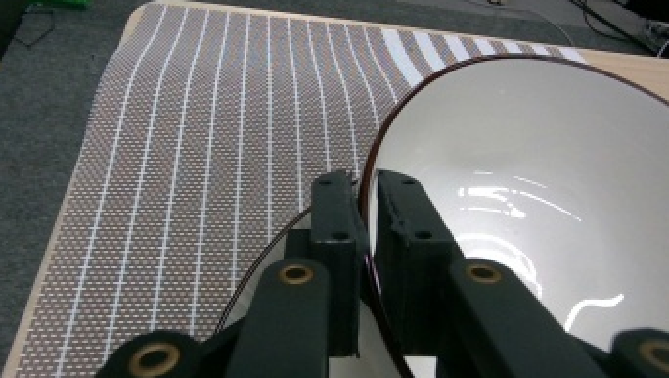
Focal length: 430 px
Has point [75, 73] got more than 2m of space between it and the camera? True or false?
false
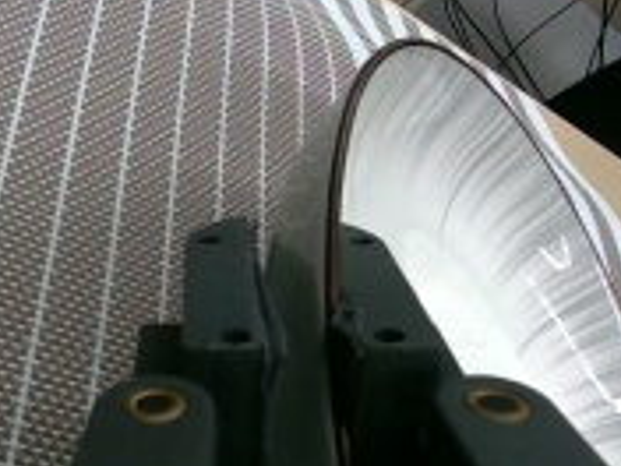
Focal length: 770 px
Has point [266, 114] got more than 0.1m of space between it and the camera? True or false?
true
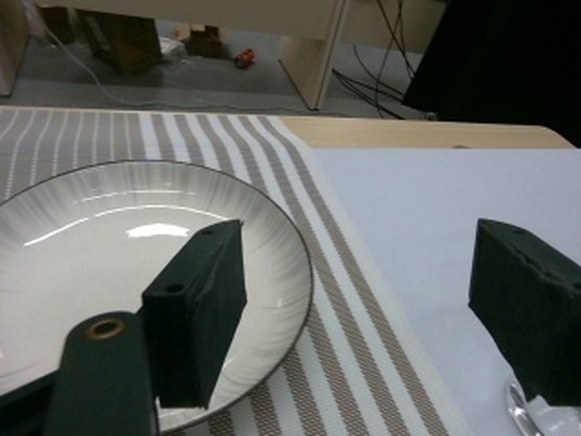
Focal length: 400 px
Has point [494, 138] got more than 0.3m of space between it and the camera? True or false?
true
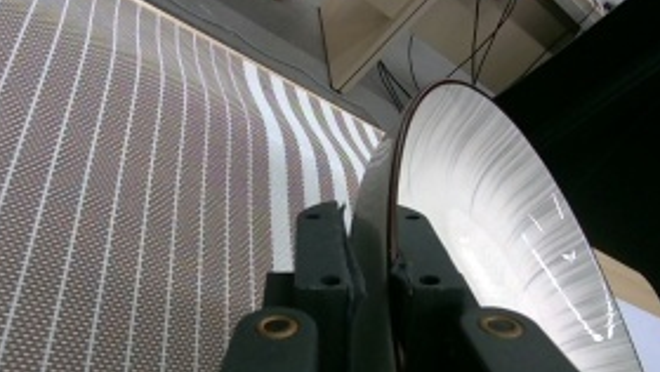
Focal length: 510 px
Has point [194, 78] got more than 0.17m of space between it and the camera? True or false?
true
